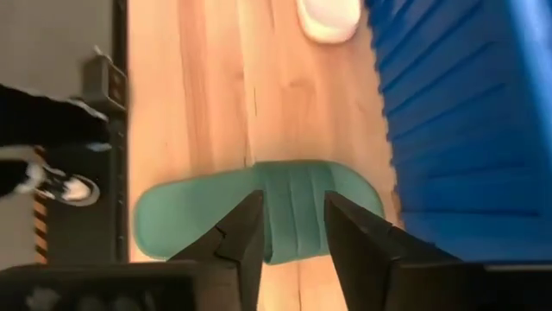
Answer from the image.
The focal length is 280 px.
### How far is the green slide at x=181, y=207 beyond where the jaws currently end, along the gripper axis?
about 15.7 centimetres

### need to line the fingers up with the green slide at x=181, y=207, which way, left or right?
left

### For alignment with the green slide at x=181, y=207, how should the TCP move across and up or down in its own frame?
10.7 centimetres left / 9.8 centimetres down

